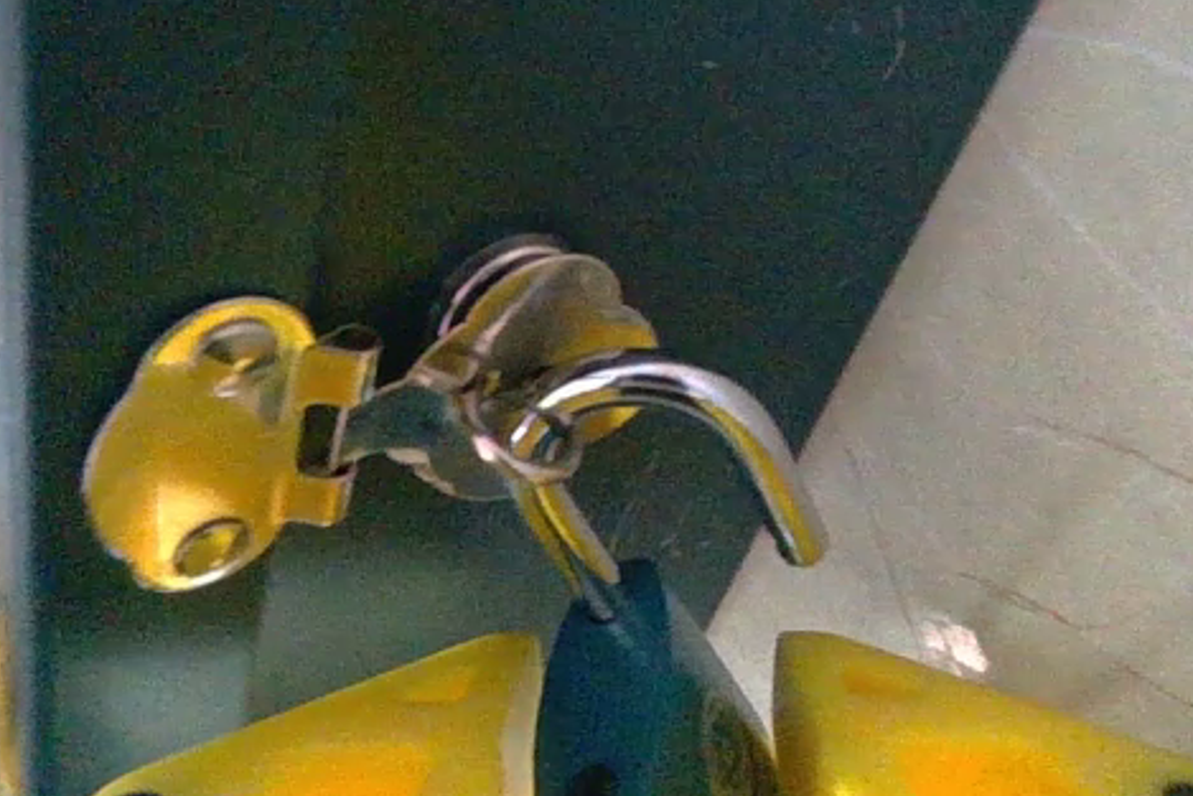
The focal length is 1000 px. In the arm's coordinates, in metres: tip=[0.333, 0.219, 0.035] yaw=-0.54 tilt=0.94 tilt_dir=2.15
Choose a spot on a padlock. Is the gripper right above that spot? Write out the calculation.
Padlock: at (698, 408)
Where the gripper would land: (836, 615)
Error right in the image ≈ 0.018 m, after correcting for the viewing angle (in raw pixels, the point is left of the landing spot)
Error up in the image ≈ 0.030 m
Image right, in the arm's axes = (cos(yaw), sin(yaw)) = (cos(-0.54), sin(-0.54)) = (0.858, -0.514)
Image up, in the arm's axes = (-sin(yaw), cos(yaw)) = (0.514, 0.858)
Move = error right × image right + error up × image up = 0.018 × (0.858, -0.514) + 0.030 × (0.514, 0.858) = (0.031, 0.016) m
New position = tip + move = (0.333, 0.219) + (0.031, 0.016) = (0.364, 0.235) m
Length of the move = √(0.031² + 0.016²) = 0.035 m
Lined up (within 0.02 m)? 0.035 ≥ 0.02, so no
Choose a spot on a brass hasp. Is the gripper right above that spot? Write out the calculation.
Brass hasp: at (220, 446)
Where the gripper would land: (836, 615)
Error right in the image ≈ 0.003 m
Error up in the image ≈ 0.028 m
Image right, in the arm's axes = (cos(yaw), sin(yaw)) = (cos(-0.54), sin(-0.54)) = (0.858, -0.514)
Image up, in the arm's axes = (-sin(yaw), cos(yaw)) = (0.514, 0.858)
Move = error right × image right + error up × image up = 0.003 × (0.858, -0.514) + 0.028 × (0.514, 0.858) = (0.017, 0.022) m
New position = tip + move = (0.333, 0.219) + (0.017, 0.022) = (0.350, 0.241) m
Length of the move = √(0.017² + 0.022²) = 0.028 m
Lined up (within 0.02 m)? 0.028 ≥ 0.02, so no
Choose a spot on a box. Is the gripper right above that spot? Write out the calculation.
Box: at (474, 1)
Where the gripper would land: (836, 615)
Error right in the image ≈ 0.018 m, after correcting for the viewing angle (in raw pixels, the point is left of the landing spot)
Error up in the image ≈ 0.055 m
Image right, in the arm's axes = (cos(yaw), sin(yaw)) = (cos(-0.54), sin(-0.54)) = (0.858, -0.514)
Image up, in the arm's axes = (-sin(yaw), cos(yaw)) = (0.514, 0.858)
Move = error right × image right + error up × image up = 0.018 × (0.858, -0.514) + 0.055 × (0.514, 0.858) = (0.044, 0.038) m
New position = tip + move = (0.333, 0.219) + (0.044, 0.038) = (0.377, 0.257) m
Length of the move = √(0.044² + 0.038²) = 0.058 m
Lined up (within 0.02 m)? 0.058 ≥ 0.02, so no
